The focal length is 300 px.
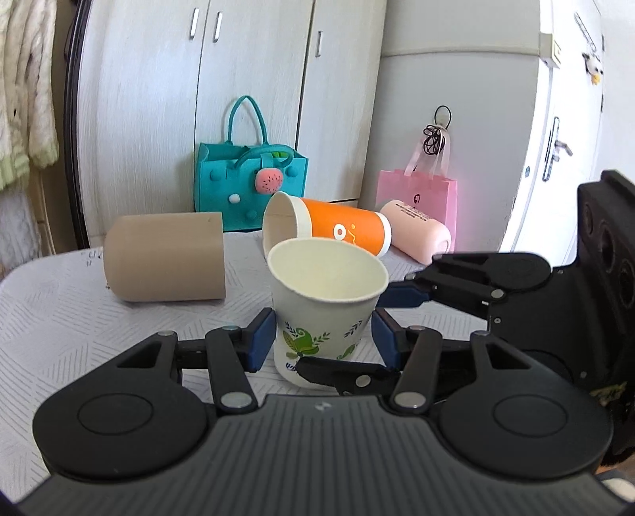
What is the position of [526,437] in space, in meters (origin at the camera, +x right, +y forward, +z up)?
(0.040, 0.038, -0.037)

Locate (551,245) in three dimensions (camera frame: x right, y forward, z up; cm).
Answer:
(95.9, 95.9, 0.2)

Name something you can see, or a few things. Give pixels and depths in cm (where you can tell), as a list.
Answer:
- white wardrobe doors [159,99]: 64.5 cm
- worktop [60,318]

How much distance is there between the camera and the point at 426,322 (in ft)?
0.872

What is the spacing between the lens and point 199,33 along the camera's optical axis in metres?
0.616

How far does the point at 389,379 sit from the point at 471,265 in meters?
0.094

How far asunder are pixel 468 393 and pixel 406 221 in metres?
0.342

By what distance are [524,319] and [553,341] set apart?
0.069ft

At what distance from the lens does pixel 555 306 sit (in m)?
0.115

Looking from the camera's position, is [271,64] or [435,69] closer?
[271,64]

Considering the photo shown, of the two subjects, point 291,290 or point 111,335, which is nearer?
point 291,290

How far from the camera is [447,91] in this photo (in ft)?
2.728

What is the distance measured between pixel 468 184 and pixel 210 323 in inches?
33.72

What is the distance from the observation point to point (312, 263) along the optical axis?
18.4 cm

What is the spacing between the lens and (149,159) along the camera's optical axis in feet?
2.298

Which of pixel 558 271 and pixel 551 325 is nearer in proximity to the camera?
pixel 551 325

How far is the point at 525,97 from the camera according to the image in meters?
0.601

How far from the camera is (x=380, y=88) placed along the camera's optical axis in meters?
1.094
